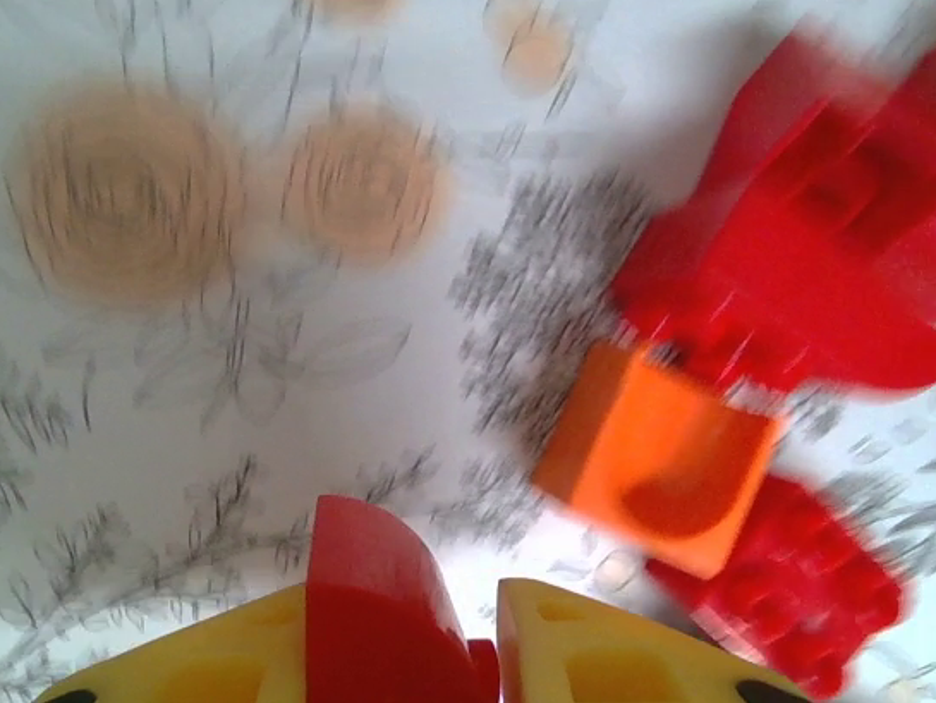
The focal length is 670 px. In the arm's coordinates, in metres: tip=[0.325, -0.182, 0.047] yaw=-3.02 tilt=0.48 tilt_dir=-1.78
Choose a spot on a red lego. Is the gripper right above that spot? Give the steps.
Red lego: pixel (797, 270)
Going straight down, the gripper lands at: (413, 612)
Gap right in the image ≈ 0.061 m
Gap up in the image ≈ 0.049 m
Image right, in the arm's axes = (cos(yaw), sin(yaw)) = (cos(-3.02), sin(-3.02)) = (-0.993, -0.121)
Image up, in the arm's axes = (-sin(yaw), cos(yaw)) = (0.121, -0.993)
Move = gap right × image right + gap up × image up = 0.061 × (-0.993, -0.121) + 0.049 × (0.121, -0.993) = (-0.055, -0.056) m
Target = tip + move = (0.325, -0.182) + (-0.055, -0.056) = (0.270, -0.238) m
Length of the move = √((-0.055)² + (-0.056)²) = 0.078 m
Lined up (within 0.02 m)? 0.078 ≥ 0.02, so no
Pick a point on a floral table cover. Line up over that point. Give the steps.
Floral table cover: pixel (79, 478)
Going straight down, the gripper lands at: (413, 612)
Gap right in the image ≈ -0.054 m
Gap up in the image ≈ 0.016 m
Image right, in the arm's axes = (cos(yaw), sin(yaw)) = (cos(-3.02), sin(-3.02)) = (-0.993, -0.121)
Image up, in the arm's axes = (-sin(yaw), cos(yaw)) = (0.121, -0.993)
Move = gap right × image right + gap up × image up = -0.054 × (-0.993, -0.121) + 0.016 × (0.121, -0.993) = (0.056, -0.009) m
Target = tip + move = (0.325, -0.182) + (0.056, -0.009) = (0.381, -0.191) m
Length of the move = √(0.056² + (-0.009)²) = 0.057 m
Lined up to begin with (within 0.02 m)? 0.057 ≥ 0.02, so no
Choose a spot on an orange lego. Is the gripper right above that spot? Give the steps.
Orange lego: pixel (648, 456)
Going straight down, the gripper lands at: (413, 612)
Gap right in the image ≈ 0.048 m
Gap up in the image ≈ 0.017 m
Image right, in the arm's axes = (cos(yaw), sin(yaw)) = (cos(-3.02), sin(-3.02)) = (-0.993, -0.121)
Image up, in the arm's axes = (-sin(yaw), cos(yaw)) = (0.121, -0.993)
Move = gap right × image right + gap up × image up = 0.048 × (-0.993, -0.121) + 0.017 × (0.121, -0.993) = (-0.046, -0.023) m
Target = tip + move = (0.325, -0.182) + (-0.046, -0.023) = (0.279, -0.205) m
Length of the move = √((-0.046)² + (-0.023)²) = 0.051 m
Lined up (within 0.02 m)? 0.051 ≥ 0.02, so no
